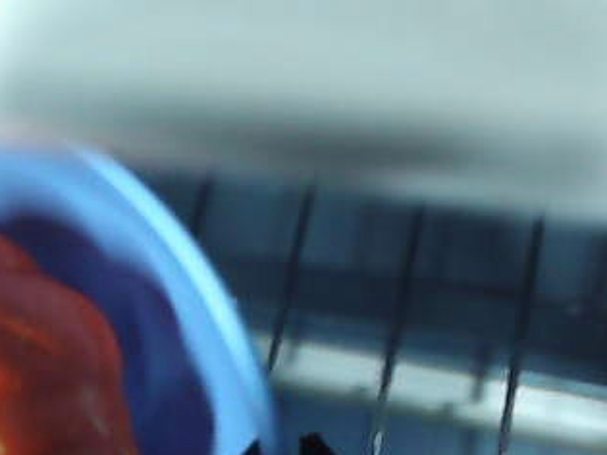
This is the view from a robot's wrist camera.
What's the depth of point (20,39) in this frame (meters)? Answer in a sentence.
In this image, the depth of point (20,39) is roughly 0.087 meters.
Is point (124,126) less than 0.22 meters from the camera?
yes
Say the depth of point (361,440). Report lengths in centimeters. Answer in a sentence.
The range from the camera to point (361,440) is 19.4 centimeters.
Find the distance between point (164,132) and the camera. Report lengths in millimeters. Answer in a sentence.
The distance from the camera to point (164,132) is 88 millimeters.
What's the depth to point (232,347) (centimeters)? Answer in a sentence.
From the lens, point (232,347) is about 10.7 centimeters away.
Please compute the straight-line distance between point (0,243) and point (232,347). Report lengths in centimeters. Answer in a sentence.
distance from point (0,243) to point (232,347) is roughly 3.7 centimeters
